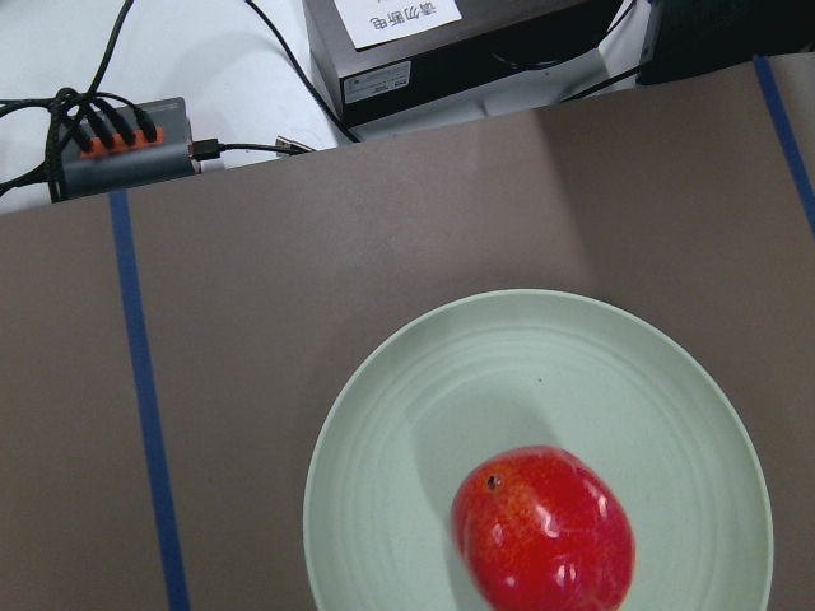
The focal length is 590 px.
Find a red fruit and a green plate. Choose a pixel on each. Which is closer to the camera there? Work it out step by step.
Red fruit: pixel (541, 531), depth ~ 23.4 cm
Green plate: pixel (490, 374), depth ~ 32.1 cm
Depths: 23.4 < 32.1
Closer: red fruit
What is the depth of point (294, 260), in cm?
33.5
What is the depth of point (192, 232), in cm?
33.5
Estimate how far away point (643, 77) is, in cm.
44.4
